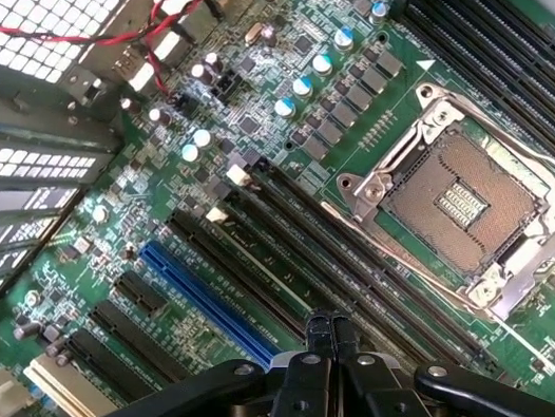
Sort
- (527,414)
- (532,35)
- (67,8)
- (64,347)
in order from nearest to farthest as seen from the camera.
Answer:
(527,414), (67,8), (532,35), (64,347)

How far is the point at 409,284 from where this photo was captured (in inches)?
7.63

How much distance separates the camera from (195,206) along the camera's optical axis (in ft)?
0.679

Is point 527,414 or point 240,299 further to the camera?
point 240,299

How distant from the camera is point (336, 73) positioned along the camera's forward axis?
7.67 inches

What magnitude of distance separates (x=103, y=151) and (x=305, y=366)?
147 millimetres

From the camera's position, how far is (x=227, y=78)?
193 millimetres

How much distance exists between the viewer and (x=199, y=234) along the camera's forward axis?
198 millimetres

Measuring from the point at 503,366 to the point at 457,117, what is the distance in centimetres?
12.1

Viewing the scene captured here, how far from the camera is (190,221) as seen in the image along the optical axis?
0.204m

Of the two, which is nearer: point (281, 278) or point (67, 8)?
point (67, 8)

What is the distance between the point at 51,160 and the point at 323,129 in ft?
0.376

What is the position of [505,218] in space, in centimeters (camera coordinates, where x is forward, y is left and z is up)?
(18.6, -10.6, -0.4)

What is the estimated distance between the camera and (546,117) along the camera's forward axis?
18.2 cm

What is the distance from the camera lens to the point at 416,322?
19.1 cm

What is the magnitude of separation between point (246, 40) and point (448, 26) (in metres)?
0.093

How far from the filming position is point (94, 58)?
178 mm

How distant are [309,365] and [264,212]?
102 millimetres

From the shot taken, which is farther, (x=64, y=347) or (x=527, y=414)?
(x=64, y=347)

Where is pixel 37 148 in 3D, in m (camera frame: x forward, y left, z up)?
(0.157, 0.088, 0.022)

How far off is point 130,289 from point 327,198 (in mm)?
105

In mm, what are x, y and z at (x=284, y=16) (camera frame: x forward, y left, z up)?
(197, -3, 91)

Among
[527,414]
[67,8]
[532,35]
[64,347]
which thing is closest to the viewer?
[527,414]
